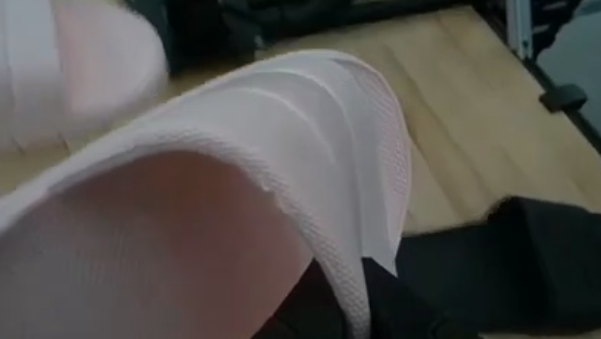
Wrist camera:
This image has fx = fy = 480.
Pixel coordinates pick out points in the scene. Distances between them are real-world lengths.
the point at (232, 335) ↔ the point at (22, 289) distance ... 5.5cm
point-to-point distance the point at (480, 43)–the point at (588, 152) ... 18.4cm
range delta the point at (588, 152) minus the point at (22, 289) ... 40.2cm
